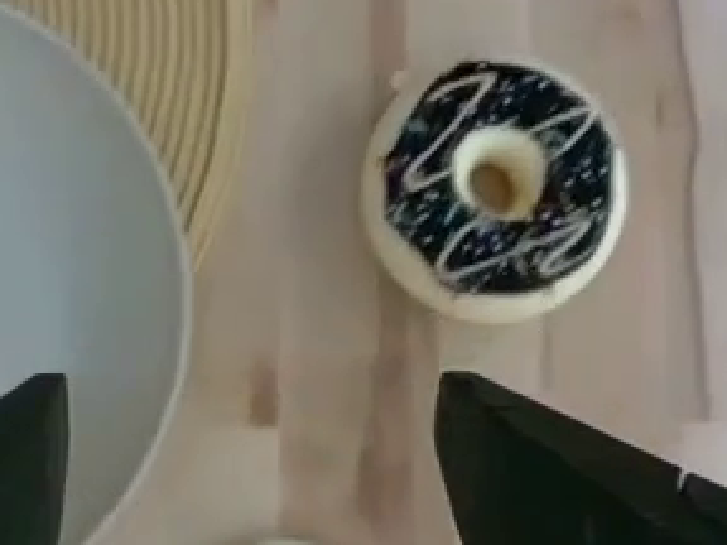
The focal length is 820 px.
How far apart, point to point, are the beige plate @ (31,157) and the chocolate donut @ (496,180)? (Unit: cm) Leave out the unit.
15
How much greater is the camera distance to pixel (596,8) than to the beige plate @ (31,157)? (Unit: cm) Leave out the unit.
6
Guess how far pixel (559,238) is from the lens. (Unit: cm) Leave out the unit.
26
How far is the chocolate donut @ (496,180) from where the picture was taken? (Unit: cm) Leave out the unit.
28
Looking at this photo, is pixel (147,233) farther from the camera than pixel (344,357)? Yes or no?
no
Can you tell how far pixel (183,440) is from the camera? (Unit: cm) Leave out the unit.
26
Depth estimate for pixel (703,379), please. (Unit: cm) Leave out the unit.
30
